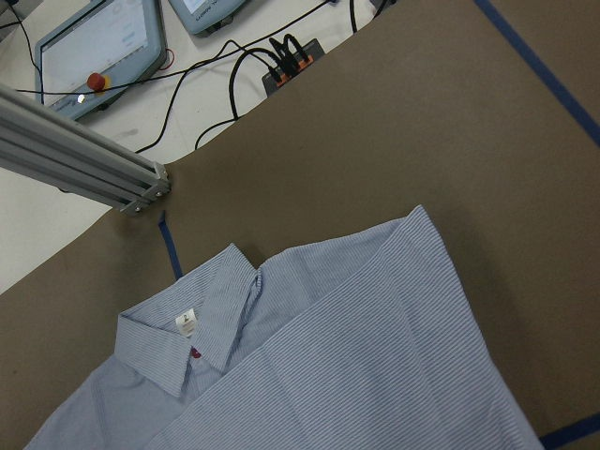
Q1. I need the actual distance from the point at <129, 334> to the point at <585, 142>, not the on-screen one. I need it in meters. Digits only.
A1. 0.473

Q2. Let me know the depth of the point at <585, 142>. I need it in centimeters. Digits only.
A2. 34.1

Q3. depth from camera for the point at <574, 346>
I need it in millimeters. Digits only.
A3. 311

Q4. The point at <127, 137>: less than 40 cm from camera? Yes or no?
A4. no

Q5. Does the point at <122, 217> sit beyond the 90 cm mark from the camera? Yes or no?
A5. no

